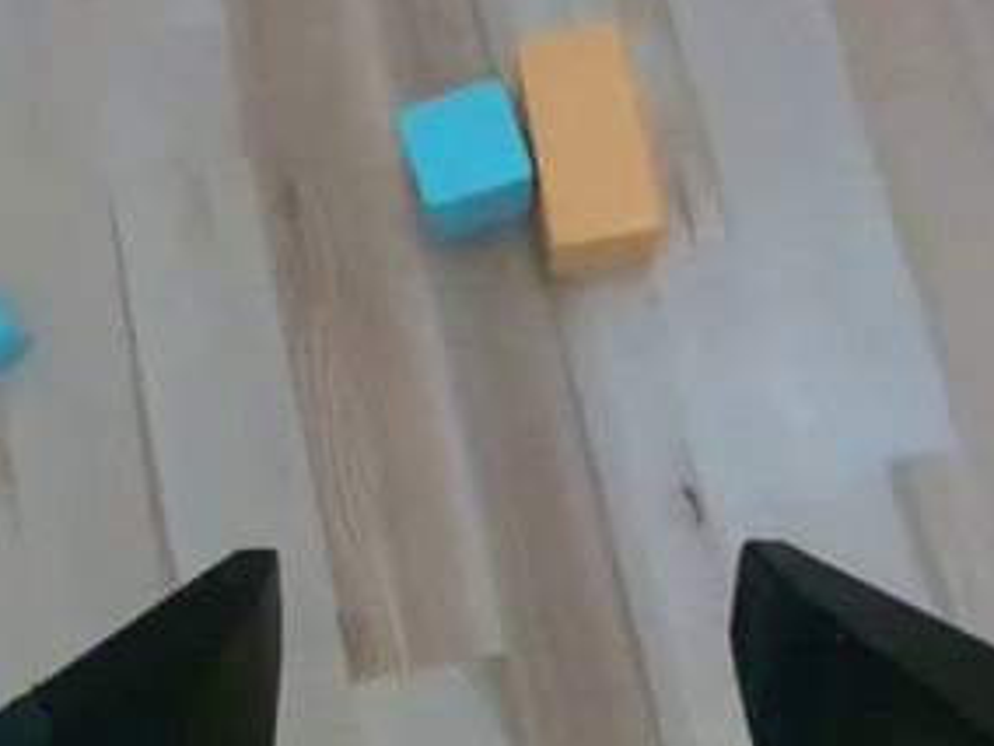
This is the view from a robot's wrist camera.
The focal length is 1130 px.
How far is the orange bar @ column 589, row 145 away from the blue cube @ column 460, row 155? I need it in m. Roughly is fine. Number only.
0.03
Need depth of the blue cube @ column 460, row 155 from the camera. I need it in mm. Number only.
302
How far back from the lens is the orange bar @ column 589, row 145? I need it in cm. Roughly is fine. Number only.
30
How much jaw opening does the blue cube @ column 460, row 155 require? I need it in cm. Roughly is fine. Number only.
3
